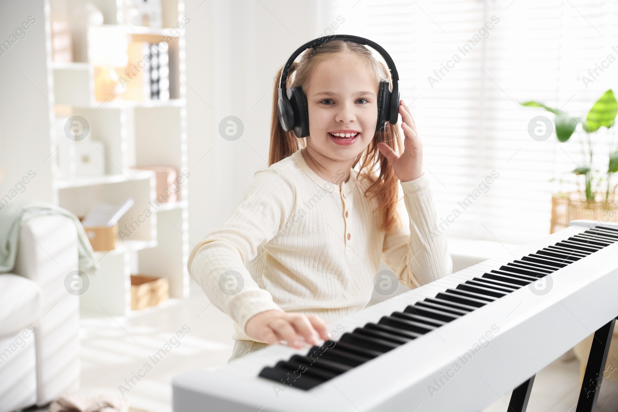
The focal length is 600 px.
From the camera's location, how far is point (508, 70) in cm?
289

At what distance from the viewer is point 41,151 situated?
2557mm

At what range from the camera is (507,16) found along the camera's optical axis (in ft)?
9.38

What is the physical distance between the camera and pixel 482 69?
2.95 m

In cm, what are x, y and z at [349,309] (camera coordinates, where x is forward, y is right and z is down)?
(120, 8, 21)

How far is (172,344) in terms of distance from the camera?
258 cm

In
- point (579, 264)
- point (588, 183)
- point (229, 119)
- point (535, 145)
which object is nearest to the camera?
point (579, 264)

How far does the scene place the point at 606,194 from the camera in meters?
2.35

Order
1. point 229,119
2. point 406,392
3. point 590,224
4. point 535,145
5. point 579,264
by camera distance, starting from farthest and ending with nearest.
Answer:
1. point 229,119
2. point 535,145
3. point 590,224
4. point 579,264
5. point 406,392

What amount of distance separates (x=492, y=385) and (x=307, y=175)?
605 mm

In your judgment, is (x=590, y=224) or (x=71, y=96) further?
(x=71, y=96)

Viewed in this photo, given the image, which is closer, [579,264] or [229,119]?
[579,264]

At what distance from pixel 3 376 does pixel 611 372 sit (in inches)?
67.7

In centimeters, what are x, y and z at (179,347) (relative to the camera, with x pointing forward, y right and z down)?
(255, -55, 61)

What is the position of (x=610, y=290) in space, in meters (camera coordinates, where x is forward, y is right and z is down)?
(0.99, 0.50, 0.14)

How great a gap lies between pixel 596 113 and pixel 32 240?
2.11 metres

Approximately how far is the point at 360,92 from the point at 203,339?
5.90ft

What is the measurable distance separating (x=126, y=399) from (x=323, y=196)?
127 cm

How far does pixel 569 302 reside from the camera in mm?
837

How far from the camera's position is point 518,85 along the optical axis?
2881mm

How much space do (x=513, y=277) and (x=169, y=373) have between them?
1.67m

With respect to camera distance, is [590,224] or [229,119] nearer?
[590,224]

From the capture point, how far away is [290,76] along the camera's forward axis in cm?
130
